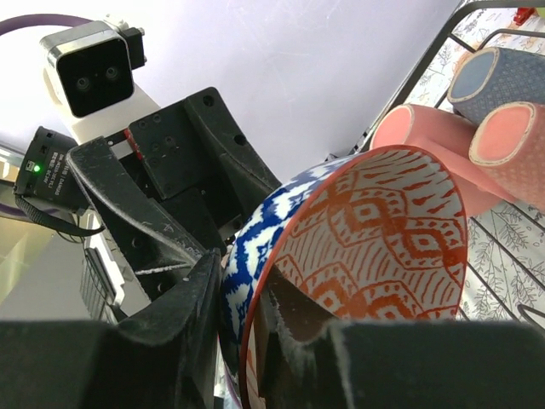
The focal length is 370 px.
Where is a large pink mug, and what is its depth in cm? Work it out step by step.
Pixel: (424, 127)
Opposite edges: (389, 112), (514, 201)
Apparent span = √((514 − 389)² + (201 − 112)²) = 153 px
Actual span ≈ 12.3 cm
Distance = focal length × actual span ÷ apparent span = 370 × 12.3 ÷ 153 = 29.7 cm
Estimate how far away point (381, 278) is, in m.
0.172
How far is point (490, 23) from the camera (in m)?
0.456
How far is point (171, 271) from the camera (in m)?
0.198
